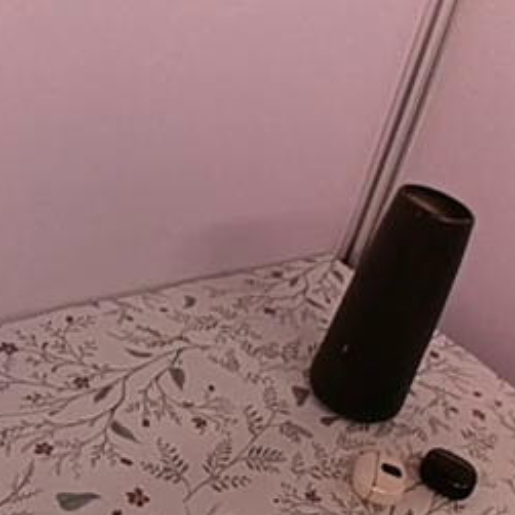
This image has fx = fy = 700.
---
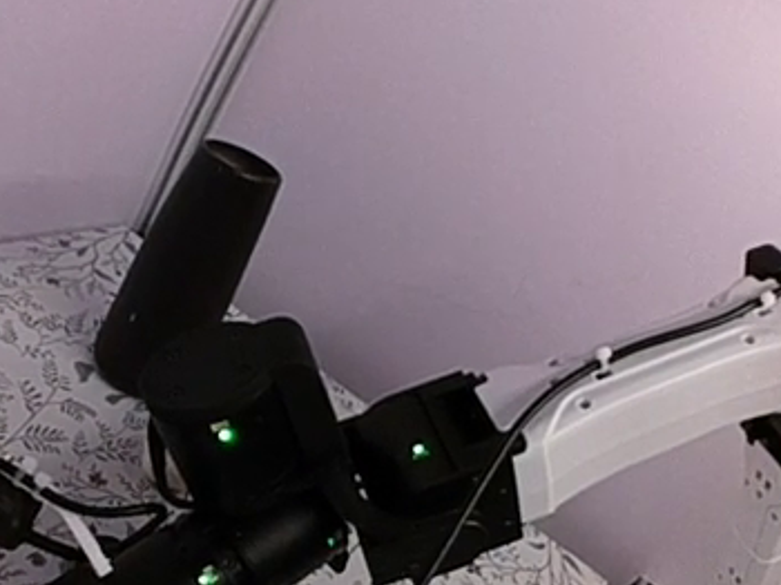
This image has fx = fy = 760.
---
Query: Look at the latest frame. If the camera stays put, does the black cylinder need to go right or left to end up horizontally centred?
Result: right
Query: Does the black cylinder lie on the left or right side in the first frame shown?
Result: right
